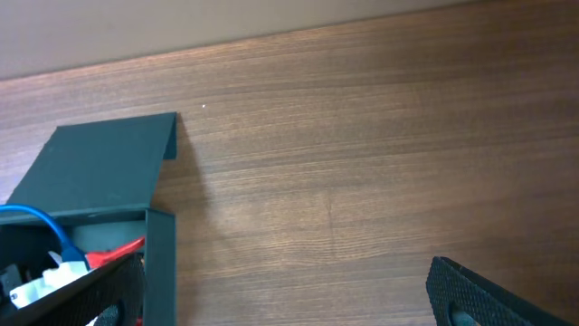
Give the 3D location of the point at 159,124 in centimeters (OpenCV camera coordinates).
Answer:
(-19.8, -5.9, 45.8)

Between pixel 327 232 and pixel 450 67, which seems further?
pixel 450 67

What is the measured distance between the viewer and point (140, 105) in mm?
490

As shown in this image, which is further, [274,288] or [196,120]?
[196,120]

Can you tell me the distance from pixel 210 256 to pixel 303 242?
5.27 inches

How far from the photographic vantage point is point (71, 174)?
40.4 cm

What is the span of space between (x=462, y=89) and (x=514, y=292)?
0.985 ft

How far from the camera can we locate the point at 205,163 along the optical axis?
0.455m

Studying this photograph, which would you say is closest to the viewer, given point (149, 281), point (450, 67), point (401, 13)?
point (149, 281)

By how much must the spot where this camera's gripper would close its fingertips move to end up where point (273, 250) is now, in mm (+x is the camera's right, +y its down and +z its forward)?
(-18, 89, 319)

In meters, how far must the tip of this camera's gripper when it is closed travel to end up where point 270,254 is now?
0.332

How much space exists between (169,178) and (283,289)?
9.27 inches

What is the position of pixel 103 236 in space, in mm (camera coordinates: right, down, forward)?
(-271, 110, 431)

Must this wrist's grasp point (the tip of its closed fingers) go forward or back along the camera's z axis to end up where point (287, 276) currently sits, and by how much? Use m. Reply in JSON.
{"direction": "forward", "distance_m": 0.308}

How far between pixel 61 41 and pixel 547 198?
0.772 meters

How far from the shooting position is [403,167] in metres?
0.436

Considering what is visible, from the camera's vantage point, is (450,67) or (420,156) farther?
(450,67)

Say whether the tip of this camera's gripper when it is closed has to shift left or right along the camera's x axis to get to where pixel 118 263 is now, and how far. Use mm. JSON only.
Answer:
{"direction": "left", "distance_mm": 47}

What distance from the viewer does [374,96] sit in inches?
18.54

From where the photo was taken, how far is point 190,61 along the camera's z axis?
1.668 ft

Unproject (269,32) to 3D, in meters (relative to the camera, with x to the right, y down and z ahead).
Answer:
(-0.030, -0.227, 0.512)

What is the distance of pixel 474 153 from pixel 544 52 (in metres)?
0.221

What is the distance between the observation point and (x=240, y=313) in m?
0.393

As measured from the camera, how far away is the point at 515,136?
0.440m

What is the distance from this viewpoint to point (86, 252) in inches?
16.79

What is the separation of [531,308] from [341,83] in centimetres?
44.9

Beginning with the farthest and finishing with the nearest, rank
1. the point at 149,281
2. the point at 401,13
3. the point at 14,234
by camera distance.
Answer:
the point at 401,13 → the point at 14,234 → the point at 149,281
